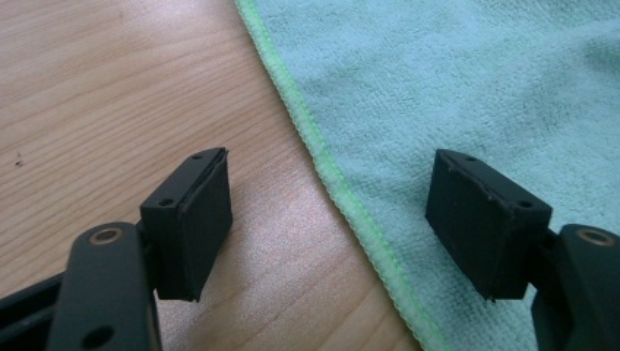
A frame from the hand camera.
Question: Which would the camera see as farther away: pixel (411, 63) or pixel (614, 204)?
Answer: I'd go with pixel (411, 63).

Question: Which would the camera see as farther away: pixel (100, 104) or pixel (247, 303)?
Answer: I'd go with pixel (100, 104).

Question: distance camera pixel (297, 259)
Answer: Somewhere near 10.0 centimeters.

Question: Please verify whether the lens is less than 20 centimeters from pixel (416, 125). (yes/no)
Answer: yes

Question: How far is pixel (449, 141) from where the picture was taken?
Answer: It's roughly 10.4 centimeters from the lens.

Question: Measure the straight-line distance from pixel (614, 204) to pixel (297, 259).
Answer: Looks like 10.0 centimeters.

